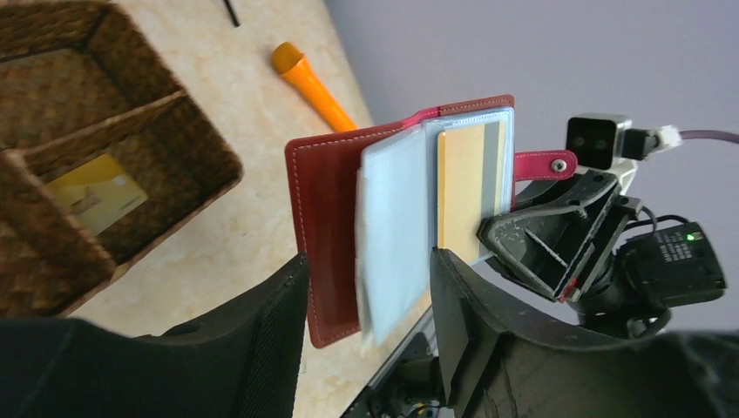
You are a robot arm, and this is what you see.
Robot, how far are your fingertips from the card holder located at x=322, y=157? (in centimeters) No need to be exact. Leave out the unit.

5

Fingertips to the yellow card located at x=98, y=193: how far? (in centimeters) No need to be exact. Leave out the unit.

31

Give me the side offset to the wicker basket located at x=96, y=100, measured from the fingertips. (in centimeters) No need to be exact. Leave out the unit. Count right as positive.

-27

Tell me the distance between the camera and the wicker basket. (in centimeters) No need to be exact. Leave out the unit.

36

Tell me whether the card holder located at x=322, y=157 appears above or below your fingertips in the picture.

above

